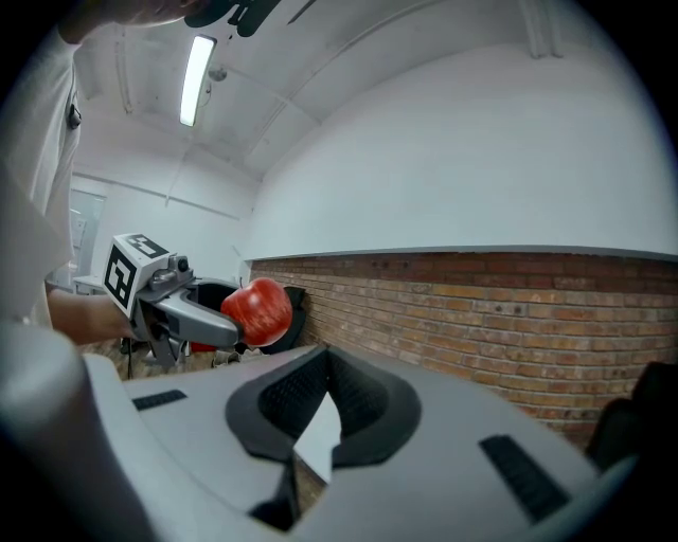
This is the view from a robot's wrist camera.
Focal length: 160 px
<question>What's the distance to pixel (341,271) from the camera position (meters)? Number only.</question>
<answer>1.081</answer>
<question>For this image, determine the depth of pixel (352,143). (Unit: meters) Number only.</question>
<answer>1.023</answer>
<question>Find the depth of pixel (389,124). (Unit: meters) Number only.</question>
<answer>0.815</answer>
<question>distance camera pixel (228,149)
(Unit: meters) Number only.</question>
<answer>1.828</answer>
<question>Is pixel (291,292) set back farther from the camera than pixel (201,285)? Answer yes or no.</question>
<answer>yes</answer>
